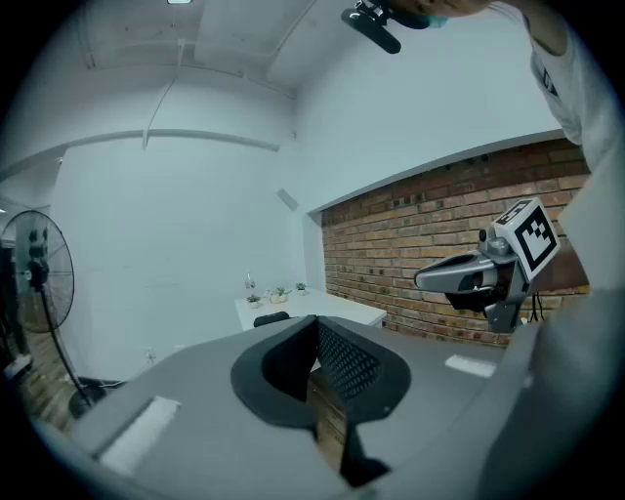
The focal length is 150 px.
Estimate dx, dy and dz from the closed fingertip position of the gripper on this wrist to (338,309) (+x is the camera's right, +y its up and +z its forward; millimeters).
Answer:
(118, -261, 613)

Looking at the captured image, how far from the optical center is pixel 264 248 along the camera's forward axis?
3.812ft

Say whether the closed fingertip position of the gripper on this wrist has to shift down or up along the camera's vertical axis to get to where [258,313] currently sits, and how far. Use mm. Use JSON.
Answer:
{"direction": "down", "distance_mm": 296}

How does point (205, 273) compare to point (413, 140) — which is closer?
point (413, 140)

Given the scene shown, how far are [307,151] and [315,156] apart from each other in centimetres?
16.5

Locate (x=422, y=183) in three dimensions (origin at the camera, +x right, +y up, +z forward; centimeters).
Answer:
(54.7, 33.0, 61.2)

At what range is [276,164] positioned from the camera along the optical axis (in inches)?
48.48

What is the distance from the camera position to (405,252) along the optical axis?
2.374 ft

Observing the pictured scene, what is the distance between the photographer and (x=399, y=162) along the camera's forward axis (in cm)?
58.4

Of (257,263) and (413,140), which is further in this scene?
(257,263)

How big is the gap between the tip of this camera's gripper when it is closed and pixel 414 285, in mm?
797

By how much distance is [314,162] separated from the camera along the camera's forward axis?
1.082 m

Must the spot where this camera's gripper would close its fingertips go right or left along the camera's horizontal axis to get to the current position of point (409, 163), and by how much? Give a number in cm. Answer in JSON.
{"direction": "right", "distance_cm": 42.8}

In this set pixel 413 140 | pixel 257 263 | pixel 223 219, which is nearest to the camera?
pixel 413 140

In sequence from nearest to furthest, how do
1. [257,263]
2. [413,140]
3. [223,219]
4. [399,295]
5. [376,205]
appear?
1. [413,140]
2. [399,295]
3. [376,205]
4. [223,219]
5. [257,263]

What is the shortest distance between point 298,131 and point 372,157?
1.002 meters

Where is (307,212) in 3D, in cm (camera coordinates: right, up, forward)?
(-5.7, 30.0, 120.6)

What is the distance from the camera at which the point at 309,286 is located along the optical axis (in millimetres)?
1220

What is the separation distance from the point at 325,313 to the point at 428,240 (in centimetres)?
62.4

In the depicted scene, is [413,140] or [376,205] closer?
[413,140]

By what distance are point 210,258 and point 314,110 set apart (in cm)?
149.9

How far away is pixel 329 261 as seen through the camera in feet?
4.073

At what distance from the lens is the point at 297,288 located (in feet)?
3.240

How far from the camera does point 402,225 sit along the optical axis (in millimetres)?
726

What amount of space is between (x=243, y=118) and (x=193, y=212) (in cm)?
93.8

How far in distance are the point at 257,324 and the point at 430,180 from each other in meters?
1.039

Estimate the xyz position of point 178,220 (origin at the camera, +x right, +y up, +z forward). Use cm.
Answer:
(-93.7, 19.4, 79.6)
